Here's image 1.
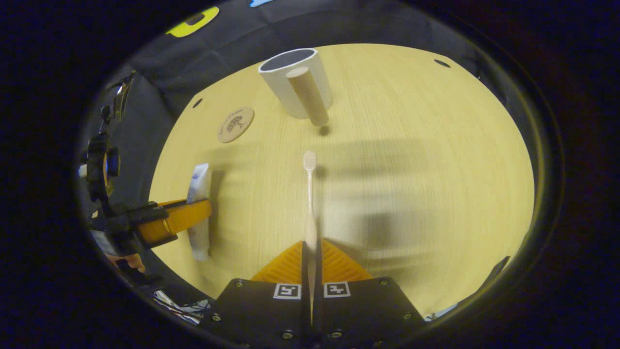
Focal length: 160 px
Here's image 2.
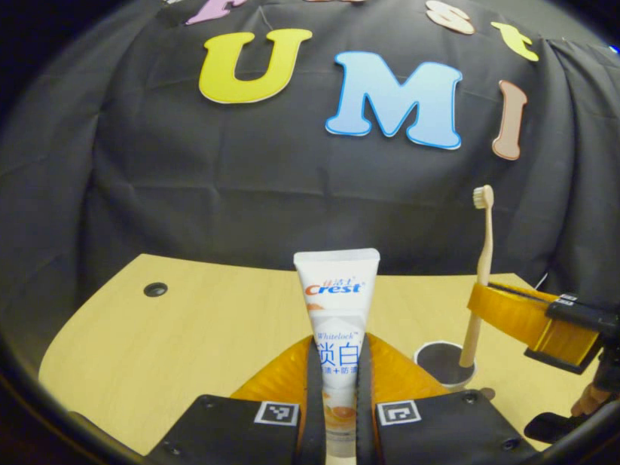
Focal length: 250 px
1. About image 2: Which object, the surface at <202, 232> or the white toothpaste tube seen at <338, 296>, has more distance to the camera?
surface at <202, 232>
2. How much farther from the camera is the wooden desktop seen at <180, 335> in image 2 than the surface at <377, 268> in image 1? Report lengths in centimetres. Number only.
21.9
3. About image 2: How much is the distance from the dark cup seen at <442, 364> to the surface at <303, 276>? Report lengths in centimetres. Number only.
24.3
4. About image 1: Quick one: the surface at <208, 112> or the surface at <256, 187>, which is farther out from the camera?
surface at <208, 112>
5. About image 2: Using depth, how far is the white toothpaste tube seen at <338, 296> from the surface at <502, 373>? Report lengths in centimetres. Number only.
43.0
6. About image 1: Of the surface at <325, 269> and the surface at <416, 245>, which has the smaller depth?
surface at <325, 269>
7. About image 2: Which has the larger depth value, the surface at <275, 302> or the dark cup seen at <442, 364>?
surface at <275, 302>
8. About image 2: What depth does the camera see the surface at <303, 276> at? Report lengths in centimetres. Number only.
11.3
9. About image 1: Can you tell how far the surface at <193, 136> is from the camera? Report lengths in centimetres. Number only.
32.4
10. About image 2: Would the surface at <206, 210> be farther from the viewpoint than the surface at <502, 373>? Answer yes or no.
yes
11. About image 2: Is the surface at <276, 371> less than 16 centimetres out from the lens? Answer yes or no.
yes
